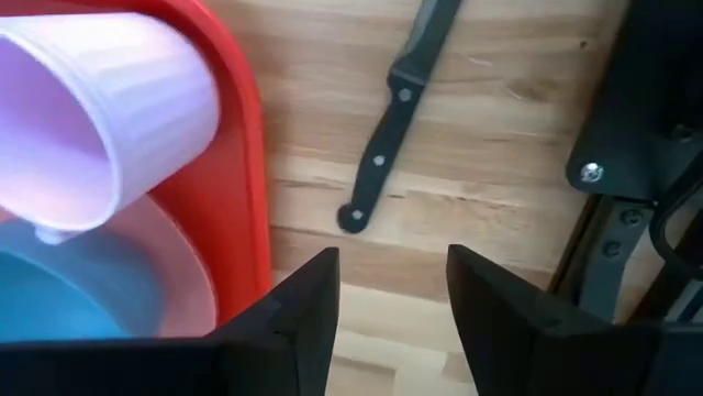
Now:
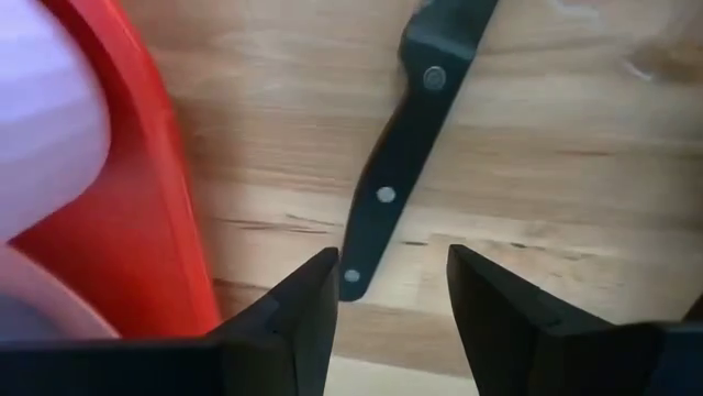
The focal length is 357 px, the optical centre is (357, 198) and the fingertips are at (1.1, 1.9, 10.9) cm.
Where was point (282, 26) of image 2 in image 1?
[325, 62]
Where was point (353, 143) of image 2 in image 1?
[360, 131]
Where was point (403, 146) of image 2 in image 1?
[389, 133]
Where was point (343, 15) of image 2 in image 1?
[358, 59]
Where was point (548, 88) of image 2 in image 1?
[468, 102]
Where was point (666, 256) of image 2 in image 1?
[551, 206]
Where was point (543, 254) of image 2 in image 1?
[476, 204]
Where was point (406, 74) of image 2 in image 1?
[391, 92]
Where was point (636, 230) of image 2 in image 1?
[531, 189]
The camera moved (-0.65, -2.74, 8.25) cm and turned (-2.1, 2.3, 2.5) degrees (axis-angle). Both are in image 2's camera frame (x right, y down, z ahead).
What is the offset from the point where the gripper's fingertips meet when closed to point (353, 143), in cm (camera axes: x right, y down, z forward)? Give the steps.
Same point in image 1: (360, 131)
Lens distortion: small
Corrected for the turn = (360, 131) rotated by (2.1, -2.3, -2.5) degrees = (342, 118)
Disparity in y = 118 - 143 = -25 px
Pixels from centre = 118 - 198 = -80 px
Depth = (focal length · move down - pixels from centre · move ahead) / disparity = (357 · (-2.74) - (-80) · 8.25) / (-25) = (-978.18 - (-660)) / (-25) = -318.18 / (-25) = 12.7 cm
Right of the camera = (x - centre x) · depth / focal length = (353 - 357) · 12.7 / 357 = -0.1 cm
Down from the camera = (y - centre y) · depth / focal length = (143 - 198) · 12.7 / 357 = -2.0 cm
Offset = (right, down, depth) - fingertips = (-0.1, -2.0, 12.7) - (1.1, 1.9, 10.9) = (-1.2, -3.9, 1.8) cm
Between the fingers? no
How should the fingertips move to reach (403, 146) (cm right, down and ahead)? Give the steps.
Same point in image 1: (389, 133)
Lens distortion: small
Corrected for the turn = (389, 133) rotated by (2.1, -2.3, -2.5) degrees = (372, 119)
Disparity in x = 372 - 403 = -31 px
Pixels from centre = 372 - 357 = 15 px
Depth = (focal length · move right - pixels from centre · move ahead) / disparity = (357 · (-0.65) - 15 · 8.25) / (-31) = (-232.05 - 123.75) / (-31) = -355.8 / (-31) = 11.5 cm
Right of the camera = (x - centre x) · depth / focal length = (403 - 357) · 11.5 / 357 = 1.5 cm
Down from the camera = (y - centre y) · depth / focal length = (146 - 198) · 11.5 / 357 = -1.7 cm
Offset = (right, down, depth) - fingertips = (1.5, -1.7, 11.5) - (1.1, 1.9, 10.9) = (0.4, -3.6, 0.6) cm
Between the fingers? no
